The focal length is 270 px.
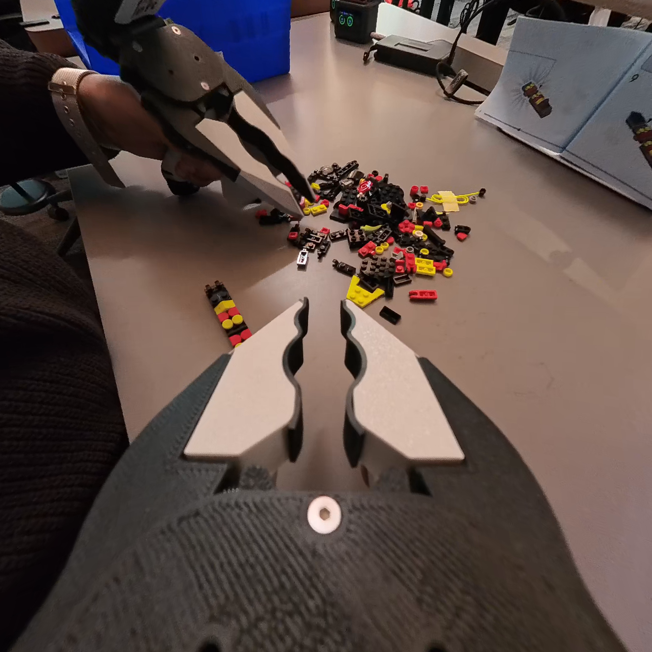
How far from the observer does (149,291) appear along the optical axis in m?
0.237

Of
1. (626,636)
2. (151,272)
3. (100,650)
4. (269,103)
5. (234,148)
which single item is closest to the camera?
(100,650)

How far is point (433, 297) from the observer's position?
0.228 m

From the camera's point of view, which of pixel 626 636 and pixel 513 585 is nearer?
pixel 513 585

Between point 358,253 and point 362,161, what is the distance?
0.511 ft

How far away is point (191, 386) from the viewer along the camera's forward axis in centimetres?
8.1

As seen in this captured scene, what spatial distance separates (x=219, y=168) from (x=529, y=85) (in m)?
0.398

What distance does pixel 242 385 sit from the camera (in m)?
0.082

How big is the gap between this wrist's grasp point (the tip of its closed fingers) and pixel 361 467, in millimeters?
106

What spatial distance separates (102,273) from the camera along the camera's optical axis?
0.246 metres

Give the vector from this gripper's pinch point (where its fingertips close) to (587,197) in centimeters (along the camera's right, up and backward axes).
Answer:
(28.9, 12.7, -14.9)

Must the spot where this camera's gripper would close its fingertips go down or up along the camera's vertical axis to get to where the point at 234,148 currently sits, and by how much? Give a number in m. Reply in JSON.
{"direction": "up", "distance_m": 0.126}

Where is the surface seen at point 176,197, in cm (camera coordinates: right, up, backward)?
(-16.5, 14.1, -30.0)

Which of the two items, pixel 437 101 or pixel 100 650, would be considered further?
pixel 437 101

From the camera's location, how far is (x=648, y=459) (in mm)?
171

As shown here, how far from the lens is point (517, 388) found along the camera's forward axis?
19.5cm

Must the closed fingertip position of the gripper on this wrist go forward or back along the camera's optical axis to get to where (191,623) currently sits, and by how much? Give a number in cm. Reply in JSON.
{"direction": "back", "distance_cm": 11.4}

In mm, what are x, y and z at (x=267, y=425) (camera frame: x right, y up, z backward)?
(-15, -26, -70)

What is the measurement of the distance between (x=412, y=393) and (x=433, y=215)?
0.248 meters

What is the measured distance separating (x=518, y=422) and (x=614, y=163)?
32.4 cm

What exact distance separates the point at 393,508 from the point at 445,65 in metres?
0.612

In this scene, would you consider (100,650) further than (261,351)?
No

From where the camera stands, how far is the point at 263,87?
44.0 centimetres

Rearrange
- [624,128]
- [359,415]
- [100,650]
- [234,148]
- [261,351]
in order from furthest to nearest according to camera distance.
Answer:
1. [624,128]
2. [234,148]
3. [261,351]
4. [359,415]
5. [100,650]

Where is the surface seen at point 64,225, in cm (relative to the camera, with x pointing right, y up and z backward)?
(-124.4, 47.7, -130.0)

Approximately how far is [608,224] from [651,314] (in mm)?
110

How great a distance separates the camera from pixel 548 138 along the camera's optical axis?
0.335 meters
